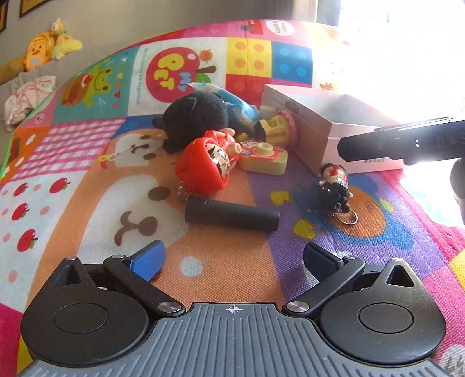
The actual length of the black cylinder is close to seven centimetres.
A gripper closing on the black cylinder needs an opening of about two centimetres.
The distance from the camera to the keychain @ 334,194 comes out to eighteen centimetres.
From the lens, the black plush is about twenty-three centimetres away.
